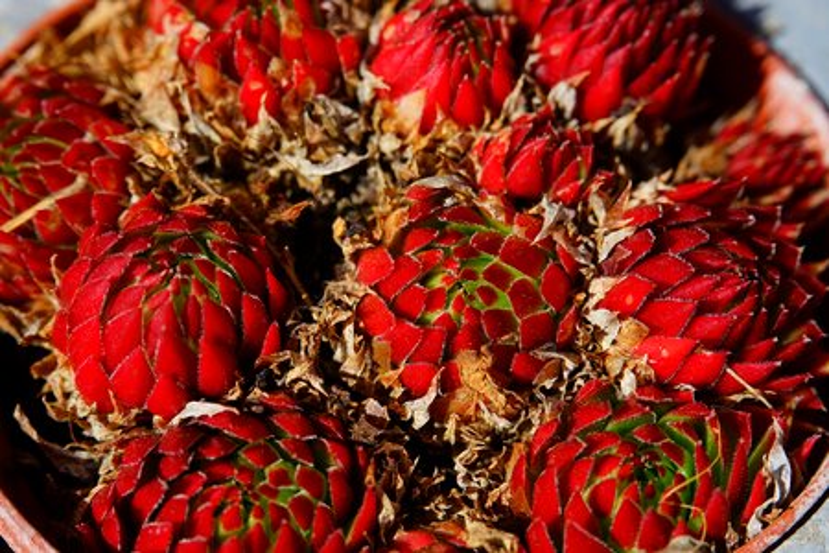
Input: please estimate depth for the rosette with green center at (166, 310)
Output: 277 millimetres.
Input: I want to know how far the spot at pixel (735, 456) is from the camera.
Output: 281 millimetres.
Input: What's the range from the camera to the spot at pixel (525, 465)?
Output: 284 millimetres.
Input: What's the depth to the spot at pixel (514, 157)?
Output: 304 millimetres.
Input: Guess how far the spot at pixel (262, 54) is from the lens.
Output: 313 millimetres.
